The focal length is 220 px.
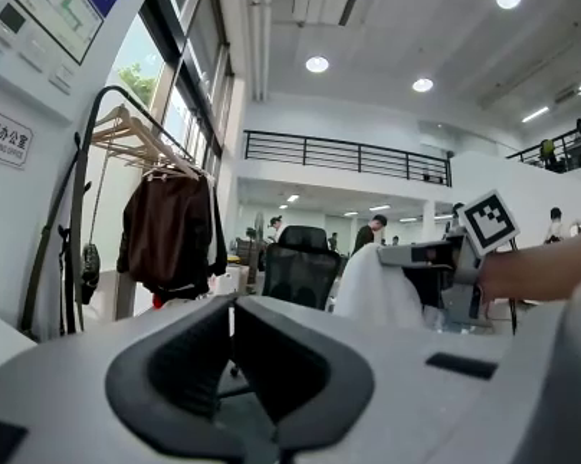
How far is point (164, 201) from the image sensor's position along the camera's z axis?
1121 millimetres

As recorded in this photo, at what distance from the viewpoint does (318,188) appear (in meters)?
5.828

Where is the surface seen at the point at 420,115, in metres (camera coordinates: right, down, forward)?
(4.442, -3.507, 6.326)

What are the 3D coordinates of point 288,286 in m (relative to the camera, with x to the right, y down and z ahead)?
(-0.008, 0.379, 1.545)

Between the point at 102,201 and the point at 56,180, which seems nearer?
the point at 56,180

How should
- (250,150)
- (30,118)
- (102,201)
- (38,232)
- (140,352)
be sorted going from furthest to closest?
(250,150) → (102,201) → (38,232) → (30,118) → (140,352)

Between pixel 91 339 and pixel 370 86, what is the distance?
7.276 m

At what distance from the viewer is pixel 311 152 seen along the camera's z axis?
5.727 m

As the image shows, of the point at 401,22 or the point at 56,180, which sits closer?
the point at 56,180

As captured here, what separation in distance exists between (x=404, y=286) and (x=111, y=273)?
1.667 metres

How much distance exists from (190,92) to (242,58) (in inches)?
112.24

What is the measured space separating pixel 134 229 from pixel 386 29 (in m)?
5.796

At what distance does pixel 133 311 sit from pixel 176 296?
53.0cm

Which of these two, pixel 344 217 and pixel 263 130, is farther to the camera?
pixel 344 217

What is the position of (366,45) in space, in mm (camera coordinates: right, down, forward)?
(2052, -4153, 4026)

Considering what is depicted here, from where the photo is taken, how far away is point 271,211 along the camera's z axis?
6.065m

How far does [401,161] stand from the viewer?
619.5 cm

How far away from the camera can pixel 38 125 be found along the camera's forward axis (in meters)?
0.280

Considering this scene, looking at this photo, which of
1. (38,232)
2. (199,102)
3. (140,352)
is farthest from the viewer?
(199,102)

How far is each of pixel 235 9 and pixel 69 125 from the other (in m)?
4.096

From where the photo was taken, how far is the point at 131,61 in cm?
93.9

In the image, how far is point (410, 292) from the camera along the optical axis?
1.041 ft

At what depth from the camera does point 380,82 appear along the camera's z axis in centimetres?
524.3
